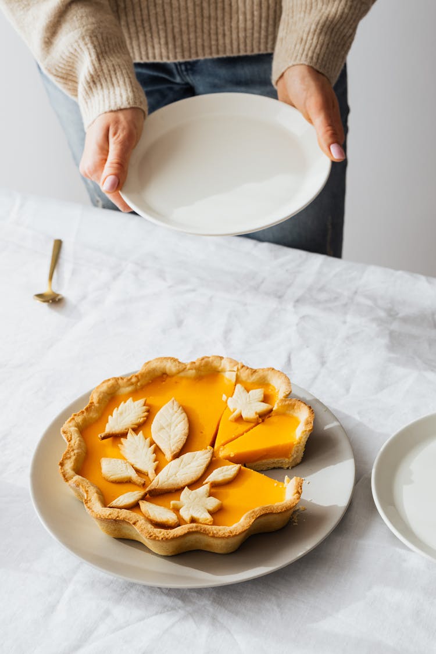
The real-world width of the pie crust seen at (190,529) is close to 23.1 centimeters.
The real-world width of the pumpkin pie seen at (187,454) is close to 24.8 centimeters.
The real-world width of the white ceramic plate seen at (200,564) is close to 28.5 centimeters.
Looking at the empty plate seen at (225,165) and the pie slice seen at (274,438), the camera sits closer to the pie slice.
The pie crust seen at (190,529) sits 90.8 centimeters from the camera.
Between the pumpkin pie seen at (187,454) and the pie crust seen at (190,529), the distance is 9.7 centimeters.
